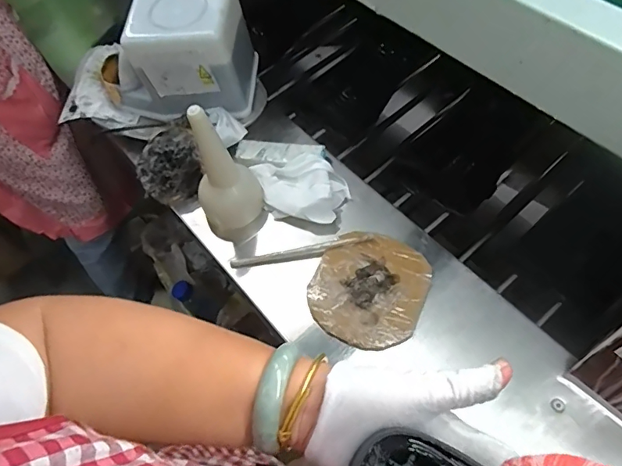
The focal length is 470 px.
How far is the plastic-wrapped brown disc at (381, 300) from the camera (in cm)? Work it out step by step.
Edges: (315, 270), (421, 313)
Real size ≈ 14.7 cm
Size in the image = √((421 - 315)² + (313 - 270)²) = 114 px
Depth = focal length · real size / size in the image = 470 · 14.7 / 114 = 60.6 cm
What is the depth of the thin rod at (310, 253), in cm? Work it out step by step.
Edges: (230, 267), (372, 238)
Real size ≈ 19.8 cm
Size in the image = √((372 - 230)² + (267 - 238)²) = 145 px
Depth = focal length · real size / size in the image = 470 · 19.8 / 145 = 64.2 cm
